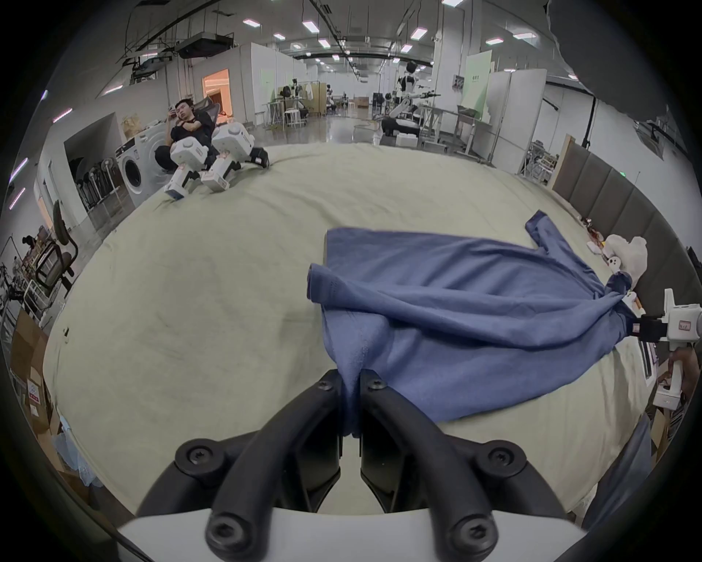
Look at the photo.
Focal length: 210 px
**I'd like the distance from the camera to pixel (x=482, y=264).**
Approximately 0.266 meters.

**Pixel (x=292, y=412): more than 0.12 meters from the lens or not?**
No.

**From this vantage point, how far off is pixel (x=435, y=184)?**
Approximately 0.495 meters.

